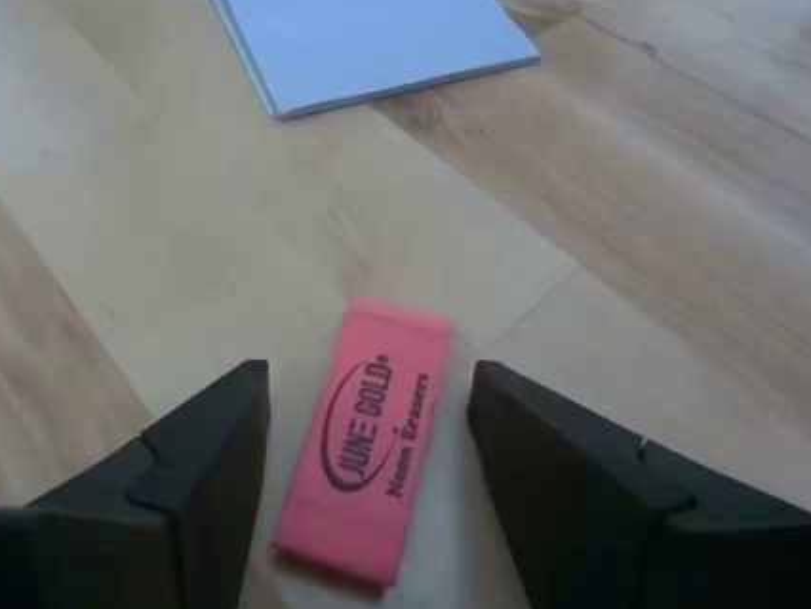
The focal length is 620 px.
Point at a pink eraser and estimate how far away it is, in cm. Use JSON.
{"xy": [374, 446], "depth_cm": 9.5}
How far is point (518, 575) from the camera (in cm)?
9.1
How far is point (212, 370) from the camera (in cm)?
10.9
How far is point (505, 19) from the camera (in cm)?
16.8
